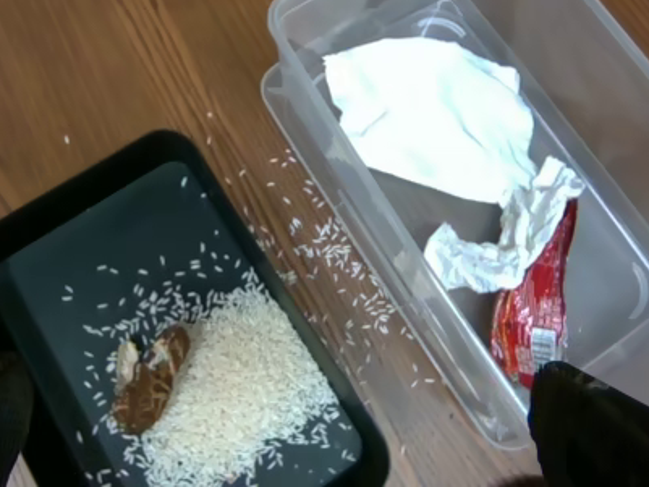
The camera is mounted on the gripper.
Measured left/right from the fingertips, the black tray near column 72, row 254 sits 15.2 centimetres left.
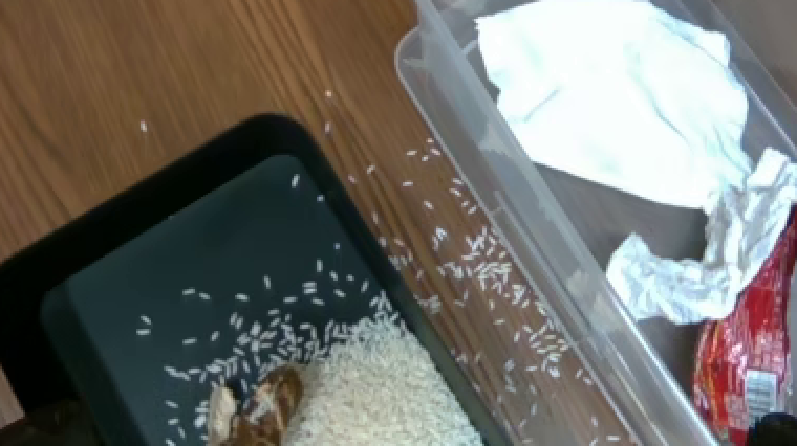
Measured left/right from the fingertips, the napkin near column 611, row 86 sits 10.8 centimetres right.
